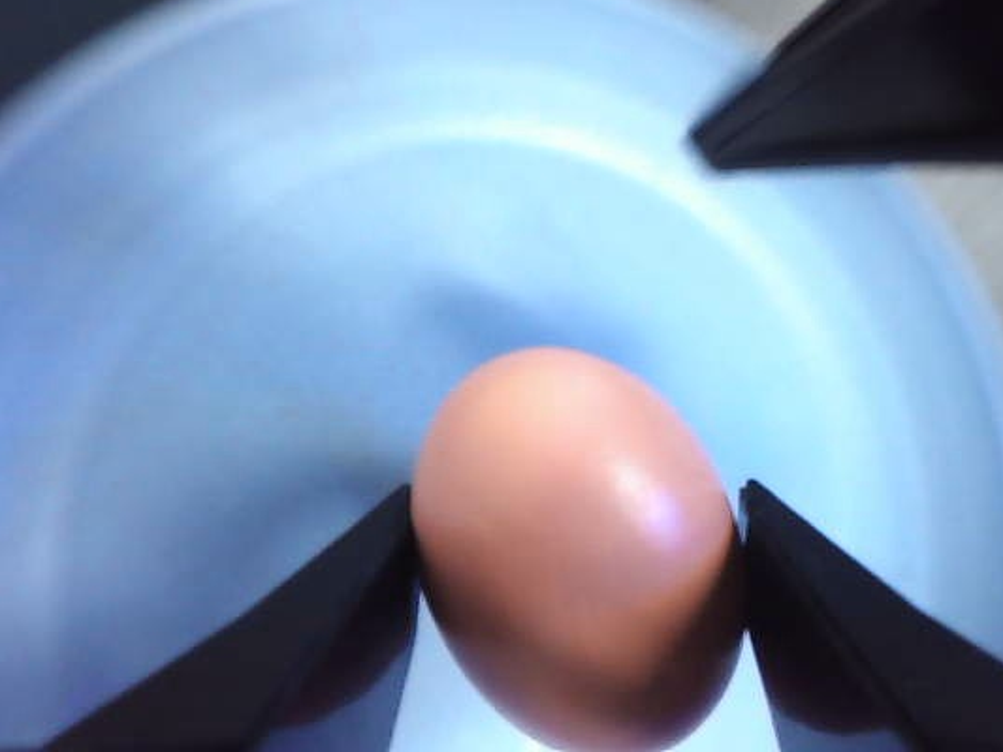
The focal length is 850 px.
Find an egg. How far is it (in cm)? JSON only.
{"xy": [580, 546], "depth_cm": 9.9}
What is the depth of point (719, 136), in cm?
17.2
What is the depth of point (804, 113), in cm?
15.9
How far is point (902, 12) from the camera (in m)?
0.142
